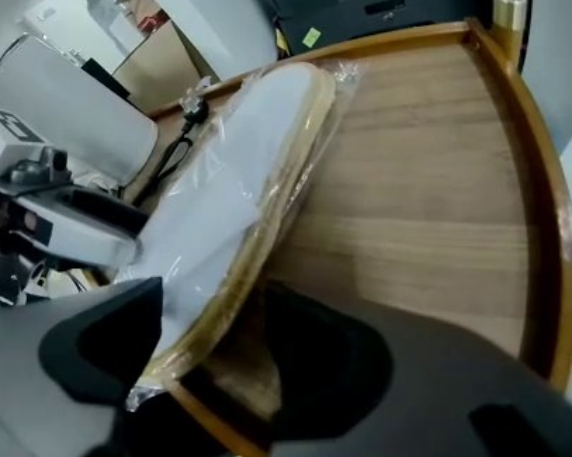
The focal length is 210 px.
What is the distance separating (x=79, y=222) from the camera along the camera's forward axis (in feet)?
0.331

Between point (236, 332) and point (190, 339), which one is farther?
point (236, 332)

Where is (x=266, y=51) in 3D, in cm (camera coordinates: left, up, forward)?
(3.1, 64.2, 62.2)

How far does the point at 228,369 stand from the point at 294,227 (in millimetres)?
96

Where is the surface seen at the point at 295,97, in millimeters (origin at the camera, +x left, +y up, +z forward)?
(-12, 93, 139)

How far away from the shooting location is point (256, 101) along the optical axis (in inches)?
5.80

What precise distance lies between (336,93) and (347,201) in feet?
0.303

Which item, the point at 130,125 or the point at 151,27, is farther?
the point at 151,27

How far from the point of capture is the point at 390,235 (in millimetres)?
114

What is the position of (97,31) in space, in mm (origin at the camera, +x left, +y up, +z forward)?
(2385, 2641, 1312)

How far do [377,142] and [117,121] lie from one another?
32.3 centimetres

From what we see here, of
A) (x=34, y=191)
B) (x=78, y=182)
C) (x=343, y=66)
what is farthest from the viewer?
(x=78, y=182)

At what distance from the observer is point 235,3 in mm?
438

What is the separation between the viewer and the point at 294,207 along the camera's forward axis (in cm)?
14.2

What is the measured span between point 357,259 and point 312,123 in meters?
0.089

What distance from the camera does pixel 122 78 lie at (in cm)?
53.2

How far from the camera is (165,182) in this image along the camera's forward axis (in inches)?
8.48

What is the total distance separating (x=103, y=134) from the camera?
7.91 inches

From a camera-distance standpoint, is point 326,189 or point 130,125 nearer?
point 326,189

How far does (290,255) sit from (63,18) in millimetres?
3887

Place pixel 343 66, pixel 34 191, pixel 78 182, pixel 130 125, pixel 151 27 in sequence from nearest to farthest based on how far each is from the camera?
pixel 34 191 < pixel 343 66 < pixel 78 182 < pixel 130 125 < pixel 151 27

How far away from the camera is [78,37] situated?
1152mm

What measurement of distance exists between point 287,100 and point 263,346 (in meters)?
0.161
